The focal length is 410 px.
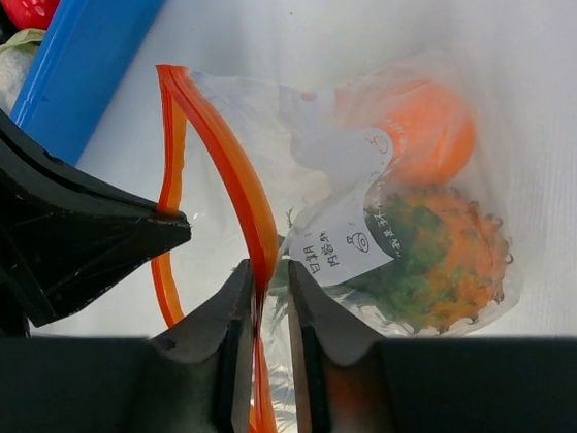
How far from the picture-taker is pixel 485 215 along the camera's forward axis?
335 millimetres

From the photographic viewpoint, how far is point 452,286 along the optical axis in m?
0.28

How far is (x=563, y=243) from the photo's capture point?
329 mm

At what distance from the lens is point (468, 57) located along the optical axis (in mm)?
328

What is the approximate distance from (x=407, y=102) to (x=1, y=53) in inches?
14.28

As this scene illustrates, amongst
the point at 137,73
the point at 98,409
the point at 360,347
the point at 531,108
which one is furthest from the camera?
the point at 137,73

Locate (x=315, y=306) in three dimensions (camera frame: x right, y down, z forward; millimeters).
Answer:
(7, 22, 99)

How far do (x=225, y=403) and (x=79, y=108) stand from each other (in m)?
0.41

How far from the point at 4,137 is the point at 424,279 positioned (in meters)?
0.25

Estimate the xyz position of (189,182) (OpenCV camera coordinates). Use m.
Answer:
(-0.105, -0.035, 0.426)

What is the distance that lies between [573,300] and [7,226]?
390 mm

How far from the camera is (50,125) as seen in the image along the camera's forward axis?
36.6cm

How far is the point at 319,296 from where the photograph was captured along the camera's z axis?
107mm

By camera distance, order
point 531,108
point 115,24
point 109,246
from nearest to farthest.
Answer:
point 109,246, point 531,108, point 115,24

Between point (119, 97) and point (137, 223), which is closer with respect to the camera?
point (137, 223)

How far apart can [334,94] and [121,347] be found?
0.35 metres

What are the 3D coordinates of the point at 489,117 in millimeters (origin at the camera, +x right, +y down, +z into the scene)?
(163, -80, 330)

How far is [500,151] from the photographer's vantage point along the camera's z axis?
0.33 meters

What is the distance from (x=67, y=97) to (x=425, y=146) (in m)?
0.32

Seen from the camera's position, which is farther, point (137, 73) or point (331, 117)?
point (137, 73)

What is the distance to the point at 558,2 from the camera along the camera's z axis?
30.4cm

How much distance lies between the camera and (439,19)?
33.0 cm

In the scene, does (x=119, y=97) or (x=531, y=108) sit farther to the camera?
(x=119, y=97)
